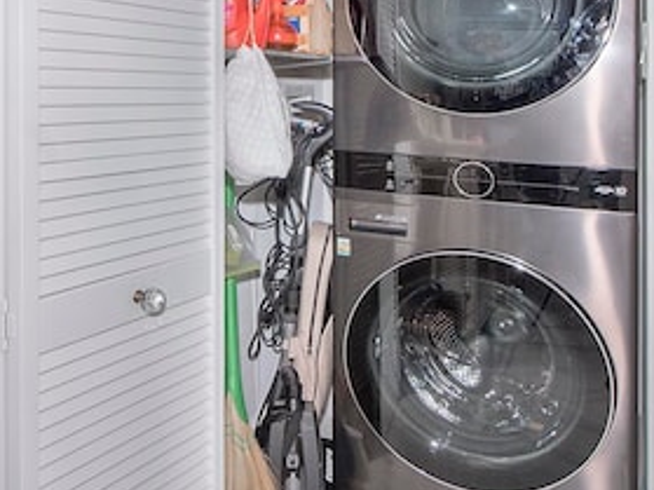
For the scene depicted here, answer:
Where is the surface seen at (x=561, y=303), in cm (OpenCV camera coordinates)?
(57, 13, 192)

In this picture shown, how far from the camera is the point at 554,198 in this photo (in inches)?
74.1

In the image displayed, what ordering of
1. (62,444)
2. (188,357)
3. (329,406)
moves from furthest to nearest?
(329,406) → (188,357) → (62,444)

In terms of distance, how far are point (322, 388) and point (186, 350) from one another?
769mm

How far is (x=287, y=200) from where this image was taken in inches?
92.6

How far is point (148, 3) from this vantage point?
1436 mm

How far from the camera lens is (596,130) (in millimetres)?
1824

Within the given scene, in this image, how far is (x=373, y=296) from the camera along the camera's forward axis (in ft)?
7.01

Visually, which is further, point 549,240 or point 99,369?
point 549,240

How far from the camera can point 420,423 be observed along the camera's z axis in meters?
2.17

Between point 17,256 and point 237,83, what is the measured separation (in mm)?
749

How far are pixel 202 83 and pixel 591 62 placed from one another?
0.92 meters

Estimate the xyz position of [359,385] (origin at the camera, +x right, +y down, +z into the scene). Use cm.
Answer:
(9, 38, 219)

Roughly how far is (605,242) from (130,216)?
1112mm

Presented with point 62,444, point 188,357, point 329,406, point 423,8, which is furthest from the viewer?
point 329,406

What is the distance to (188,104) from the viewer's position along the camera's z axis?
5.23 ft

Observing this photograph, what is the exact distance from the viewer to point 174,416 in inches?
64.7

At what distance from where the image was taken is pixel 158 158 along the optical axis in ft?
4.96

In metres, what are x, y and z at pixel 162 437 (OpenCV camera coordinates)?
(-0.34, 0.38, 1.61)

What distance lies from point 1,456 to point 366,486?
1236 millimetres

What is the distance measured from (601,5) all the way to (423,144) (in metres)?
0.54

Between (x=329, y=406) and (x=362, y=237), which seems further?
(x=329, y=406)

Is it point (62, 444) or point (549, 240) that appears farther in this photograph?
point (549, 240)
